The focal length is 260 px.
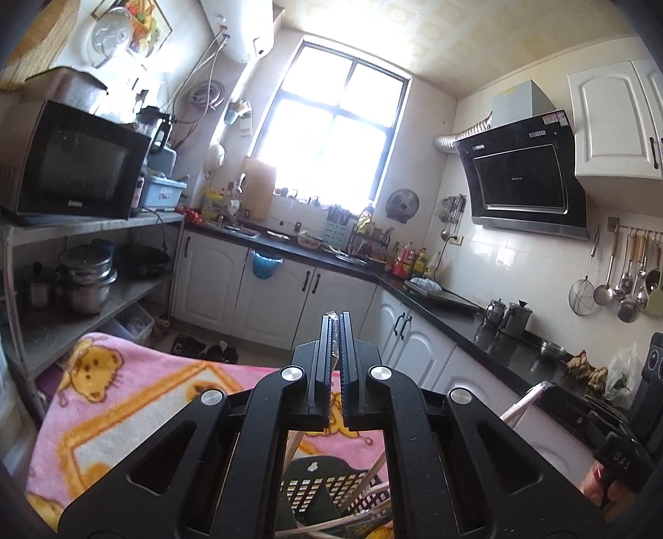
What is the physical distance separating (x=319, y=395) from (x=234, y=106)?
2003mm

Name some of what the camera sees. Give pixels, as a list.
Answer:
- pink blanket [124,390]

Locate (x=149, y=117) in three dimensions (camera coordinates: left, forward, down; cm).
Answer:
(70.4, 68.0, -57.2)

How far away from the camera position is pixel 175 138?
4.331ft

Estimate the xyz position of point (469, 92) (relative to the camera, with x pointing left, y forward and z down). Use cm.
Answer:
(-136.1, 181.7, -169.1)

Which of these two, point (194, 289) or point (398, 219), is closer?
point (194, 289)

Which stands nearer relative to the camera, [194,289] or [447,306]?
[447,306]

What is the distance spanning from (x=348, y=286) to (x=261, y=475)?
154.0 centimetres

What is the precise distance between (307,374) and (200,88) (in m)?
1.870

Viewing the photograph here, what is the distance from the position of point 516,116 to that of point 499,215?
60.5cm

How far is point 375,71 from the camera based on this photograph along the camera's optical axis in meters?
2.000

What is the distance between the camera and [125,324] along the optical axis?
0.860m

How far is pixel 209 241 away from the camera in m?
1.363

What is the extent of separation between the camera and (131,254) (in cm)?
106.8

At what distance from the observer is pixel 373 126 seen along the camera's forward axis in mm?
2077

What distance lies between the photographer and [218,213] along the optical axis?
165.5cm

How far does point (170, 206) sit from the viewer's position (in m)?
1.159

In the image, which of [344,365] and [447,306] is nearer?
[344,365]
